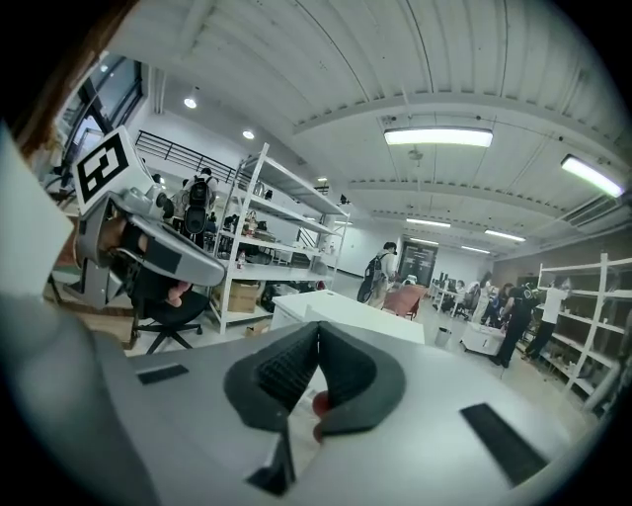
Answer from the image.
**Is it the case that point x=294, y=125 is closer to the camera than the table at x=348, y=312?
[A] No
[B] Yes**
A

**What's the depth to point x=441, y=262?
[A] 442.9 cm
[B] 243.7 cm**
A

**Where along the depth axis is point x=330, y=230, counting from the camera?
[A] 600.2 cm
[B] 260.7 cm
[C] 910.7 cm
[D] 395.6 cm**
B

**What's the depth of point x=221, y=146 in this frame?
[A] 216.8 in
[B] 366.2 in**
A

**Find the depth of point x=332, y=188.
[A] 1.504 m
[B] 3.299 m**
B

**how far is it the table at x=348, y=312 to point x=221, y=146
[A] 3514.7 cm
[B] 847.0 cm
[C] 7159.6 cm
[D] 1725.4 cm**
B

